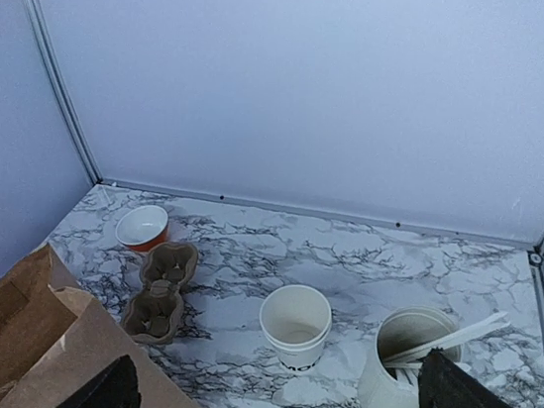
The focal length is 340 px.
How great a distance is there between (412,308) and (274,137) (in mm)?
426

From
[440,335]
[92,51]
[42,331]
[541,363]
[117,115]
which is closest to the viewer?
[42,331]

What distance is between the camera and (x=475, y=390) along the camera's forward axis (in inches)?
2.59

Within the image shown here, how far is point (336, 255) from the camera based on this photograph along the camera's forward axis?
629 millimetres

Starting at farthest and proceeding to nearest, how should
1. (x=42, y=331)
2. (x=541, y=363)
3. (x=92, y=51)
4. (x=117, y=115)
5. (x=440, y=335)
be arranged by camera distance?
1. (x=117, y=115)
2. (x=92, y=51)
3. (x=541, y=363)
4. (x=440, y=335)
5. (x=42, y=331)

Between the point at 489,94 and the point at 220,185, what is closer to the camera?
the point at 489,94

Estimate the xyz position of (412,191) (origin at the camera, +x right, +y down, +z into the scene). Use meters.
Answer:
(0.276, -0.025, 0.635)

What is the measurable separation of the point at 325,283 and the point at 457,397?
52.4 centimetres

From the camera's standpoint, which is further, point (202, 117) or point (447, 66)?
point (202, 117)

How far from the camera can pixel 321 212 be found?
2.388 feet

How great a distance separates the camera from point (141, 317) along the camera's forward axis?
533 mm

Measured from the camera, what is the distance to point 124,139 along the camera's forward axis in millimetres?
817

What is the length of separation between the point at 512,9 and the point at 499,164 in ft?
0.92

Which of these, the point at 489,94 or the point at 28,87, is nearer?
the point at 489,94

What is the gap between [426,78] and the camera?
0.49 m

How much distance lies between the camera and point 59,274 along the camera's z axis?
0.852 ft

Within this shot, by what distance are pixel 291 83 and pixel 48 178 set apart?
2.269 ft

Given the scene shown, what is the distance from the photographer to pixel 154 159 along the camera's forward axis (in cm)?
82.8

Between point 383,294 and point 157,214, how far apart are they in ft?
1.58

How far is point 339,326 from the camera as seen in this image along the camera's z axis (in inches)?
20.29

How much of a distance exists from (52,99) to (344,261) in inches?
33.01

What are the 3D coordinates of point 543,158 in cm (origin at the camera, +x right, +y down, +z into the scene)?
(49.3, -8.3, 48.2)

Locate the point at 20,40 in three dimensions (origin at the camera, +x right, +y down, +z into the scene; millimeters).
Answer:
(-624, -406, 620)
